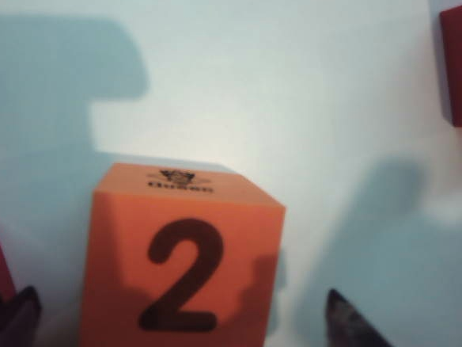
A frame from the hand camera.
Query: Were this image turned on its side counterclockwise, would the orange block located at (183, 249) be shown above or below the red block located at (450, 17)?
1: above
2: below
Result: 2: below
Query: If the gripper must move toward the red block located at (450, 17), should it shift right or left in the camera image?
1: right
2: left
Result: 1: right
